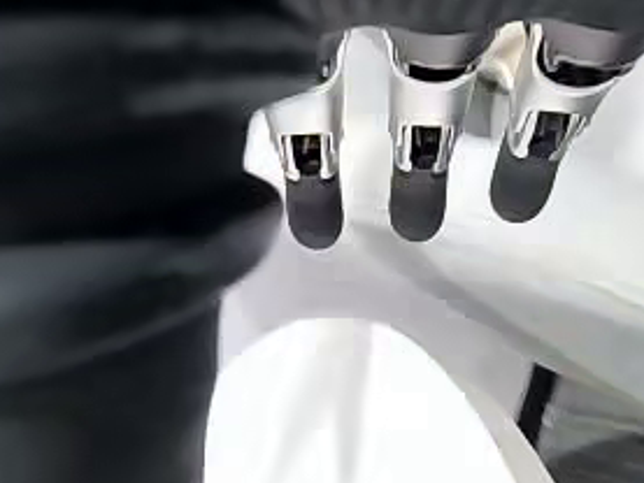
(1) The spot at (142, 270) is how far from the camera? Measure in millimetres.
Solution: 56 mm
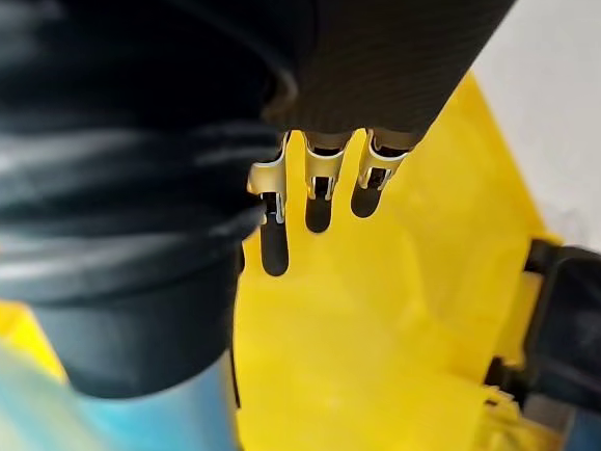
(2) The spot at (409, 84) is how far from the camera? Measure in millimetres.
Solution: 69 mm
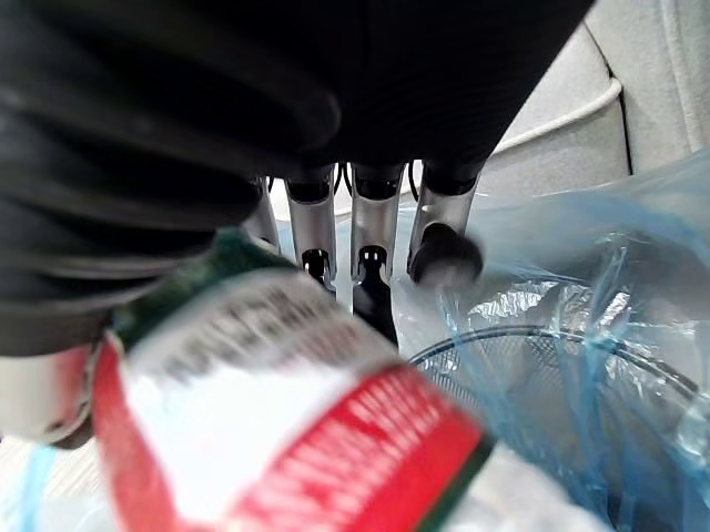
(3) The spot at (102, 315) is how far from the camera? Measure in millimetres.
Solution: 61 mm
